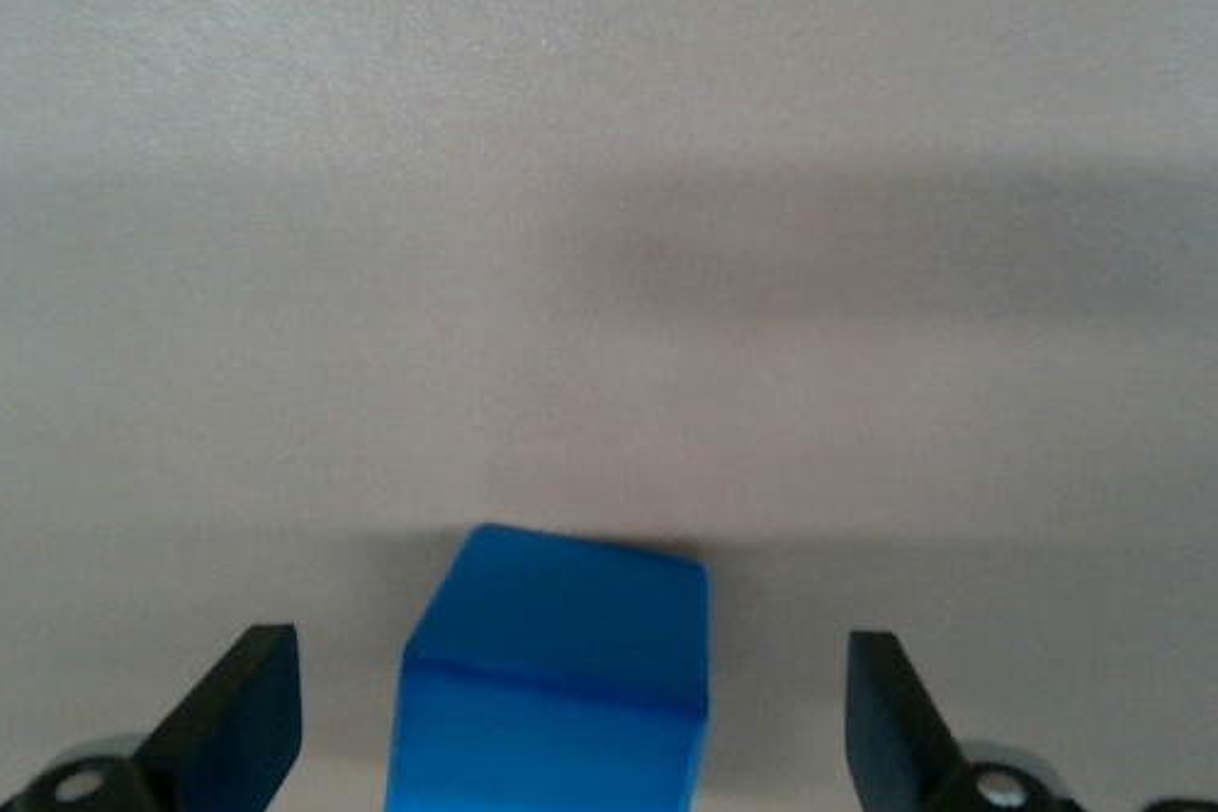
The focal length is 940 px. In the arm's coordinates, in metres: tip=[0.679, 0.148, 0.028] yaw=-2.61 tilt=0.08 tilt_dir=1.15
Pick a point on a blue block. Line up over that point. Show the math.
Blue block: at (555, 662)
Spot straight below the gripper: (583, 654)
Gap right in the picture: about -0.002 m
Gap up in the picture: about 0.007 m
Picture right, in the arm's axes = (cos(yaw), sin(yaw)) = (cos(-2.61), sin(-2.61)) = (-0.862, -0.507)
Picture up, in the arm's axes = (-sin(yaw), cos(yaw)) = (0.507, -0.862)
Move = gap right * picture right + gap up * picture up = -0.002 * (-0.862, -0.507) + 0.007 * (0.507, -0.862) = (0.005, -0.005) m
New position = tip + move = (0.679, 0.148) + (0.005, -0.005) = (0.684, 0.143) m
Distance to move = sqrt(0.005^2 + (-0.005)^2) = 0.007 m
Lined up before moving (within 0.02 m)? 0.007 < 0.02, so yes
